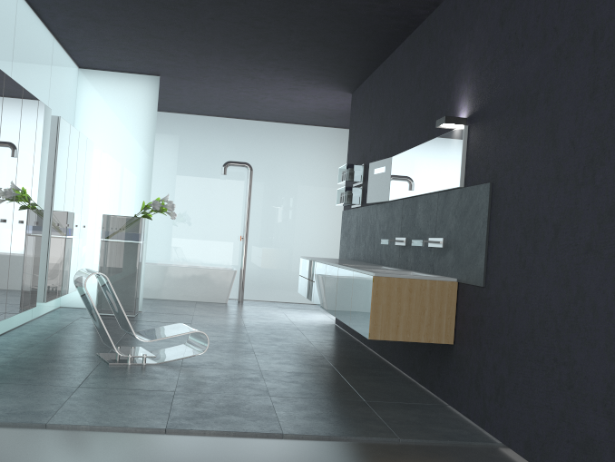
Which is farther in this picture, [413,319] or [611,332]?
[413,319]

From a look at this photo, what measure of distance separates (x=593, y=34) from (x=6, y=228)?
5.38 m

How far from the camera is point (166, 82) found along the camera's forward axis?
13.4 metres

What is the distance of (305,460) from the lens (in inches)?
192

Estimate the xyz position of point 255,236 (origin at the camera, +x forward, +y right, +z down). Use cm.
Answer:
(1687, -109, 11)

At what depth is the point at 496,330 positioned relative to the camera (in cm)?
584

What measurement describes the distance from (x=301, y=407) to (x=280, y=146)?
1111cm

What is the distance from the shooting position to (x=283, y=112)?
15621mm

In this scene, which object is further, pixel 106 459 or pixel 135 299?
pixel 135 299

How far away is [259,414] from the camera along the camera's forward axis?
597 centimetres

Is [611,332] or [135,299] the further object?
[135,299]

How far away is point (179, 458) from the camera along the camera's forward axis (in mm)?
4711

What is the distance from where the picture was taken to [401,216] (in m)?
9.00

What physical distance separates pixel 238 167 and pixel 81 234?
5610mm

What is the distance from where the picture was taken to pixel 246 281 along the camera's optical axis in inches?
664

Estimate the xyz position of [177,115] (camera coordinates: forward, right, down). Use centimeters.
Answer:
(1669, -269, -239)

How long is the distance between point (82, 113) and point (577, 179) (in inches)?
380

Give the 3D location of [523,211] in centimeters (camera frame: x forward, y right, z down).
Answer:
(549, 148, -14)

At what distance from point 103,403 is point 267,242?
1100 cm

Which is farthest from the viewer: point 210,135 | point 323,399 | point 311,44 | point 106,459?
point 210,135

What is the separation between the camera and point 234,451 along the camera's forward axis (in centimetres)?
496

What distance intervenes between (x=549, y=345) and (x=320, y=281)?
5.11m

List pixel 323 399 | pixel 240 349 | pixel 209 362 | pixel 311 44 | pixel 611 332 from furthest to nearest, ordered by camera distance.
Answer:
1. pixel 311 44
2. pixel 240 349
3. pixel 209 362
4. pixel 323 399
5. pixel 611 332
